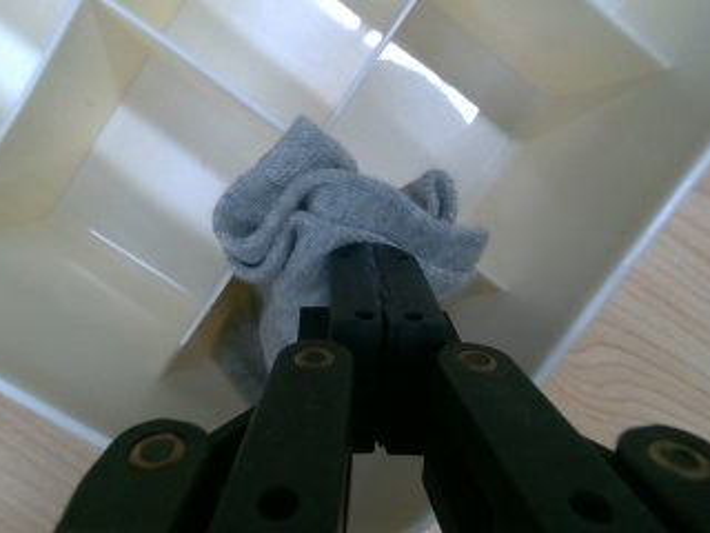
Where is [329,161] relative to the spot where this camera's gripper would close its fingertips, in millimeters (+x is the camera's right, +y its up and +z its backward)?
(-7, 27, 19)

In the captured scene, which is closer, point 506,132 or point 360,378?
point 360,378

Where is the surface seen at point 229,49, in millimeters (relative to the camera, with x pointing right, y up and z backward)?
(-38, 66, -145)

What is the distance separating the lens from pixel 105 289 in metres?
0.133

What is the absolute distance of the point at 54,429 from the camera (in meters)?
0.160

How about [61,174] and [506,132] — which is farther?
[506,132]

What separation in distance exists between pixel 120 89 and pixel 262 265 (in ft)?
0.280

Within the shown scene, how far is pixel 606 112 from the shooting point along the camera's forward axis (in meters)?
0.129

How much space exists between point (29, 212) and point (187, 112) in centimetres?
5.4

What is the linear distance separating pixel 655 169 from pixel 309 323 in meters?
0.075

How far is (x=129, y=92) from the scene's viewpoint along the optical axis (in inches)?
5.63

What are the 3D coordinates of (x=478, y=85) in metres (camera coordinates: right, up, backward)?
(0.039, 0.058, -0.158)

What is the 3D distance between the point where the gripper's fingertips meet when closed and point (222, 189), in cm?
6.7

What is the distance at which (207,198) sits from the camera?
5.99 inches

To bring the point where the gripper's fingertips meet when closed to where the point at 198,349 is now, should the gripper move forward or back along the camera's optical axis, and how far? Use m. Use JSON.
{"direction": "forward", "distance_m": 0.019}

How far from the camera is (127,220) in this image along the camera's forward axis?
150 millimetres

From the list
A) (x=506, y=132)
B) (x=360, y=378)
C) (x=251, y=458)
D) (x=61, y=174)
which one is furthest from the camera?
(x=506, y=132)

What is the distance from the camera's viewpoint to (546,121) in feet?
0.511

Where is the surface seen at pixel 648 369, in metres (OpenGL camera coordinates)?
(0.110, -0.039, -0.187)

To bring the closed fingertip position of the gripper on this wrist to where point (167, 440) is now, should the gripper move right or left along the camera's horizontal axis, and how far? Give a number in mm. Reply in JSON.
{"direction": "left", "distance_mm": 25}

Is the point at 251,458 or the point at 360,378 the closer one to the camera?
the point at 251,458

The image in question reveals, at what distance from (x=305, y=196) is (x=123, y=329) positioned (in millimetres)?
65

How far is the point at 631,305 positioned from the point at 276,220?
0.147 metres

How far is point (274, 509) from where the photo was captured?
0.048 meters

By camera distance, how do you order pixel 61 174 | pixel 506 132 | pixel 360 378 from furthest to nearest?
1. pixel 506 132
2. pixel 61 174
3. pixel 360 378

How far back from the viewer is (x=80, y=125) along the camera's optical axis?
13.0 cm

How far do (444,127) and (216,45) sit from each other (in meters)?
0.076
